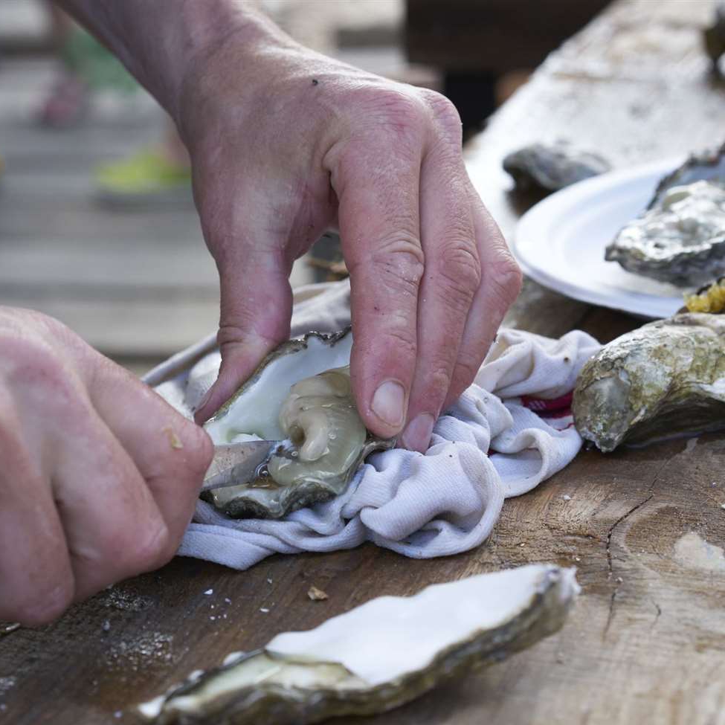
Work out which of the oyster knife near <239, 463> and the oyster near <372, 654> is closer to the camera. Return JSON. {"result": "oyster"}
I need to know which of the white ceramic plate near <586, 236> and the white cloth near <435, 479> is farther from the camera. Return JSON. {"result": "white ceramic plate"}
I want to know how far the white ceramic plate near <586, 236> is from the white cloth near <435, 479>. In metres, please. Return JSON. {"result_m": 0.253}
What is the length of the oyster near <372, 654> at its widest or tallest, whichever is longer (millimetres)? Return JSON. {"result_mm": 118}
